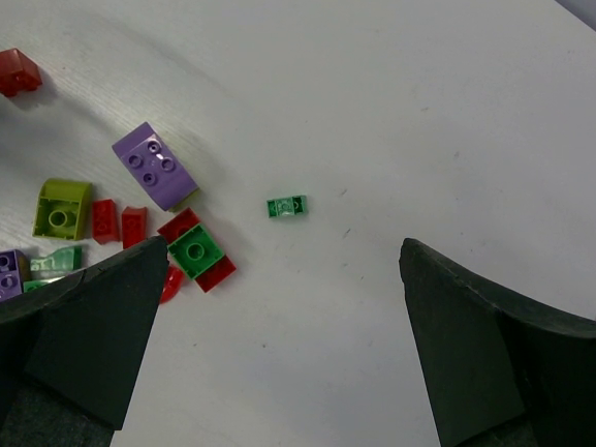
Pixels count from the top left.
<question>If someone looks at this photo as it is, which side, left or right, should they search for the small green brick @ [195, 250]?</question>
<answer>Left</answer>
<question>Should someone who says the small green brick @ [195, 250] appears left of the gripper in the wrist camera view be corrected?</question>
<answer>No</answer>
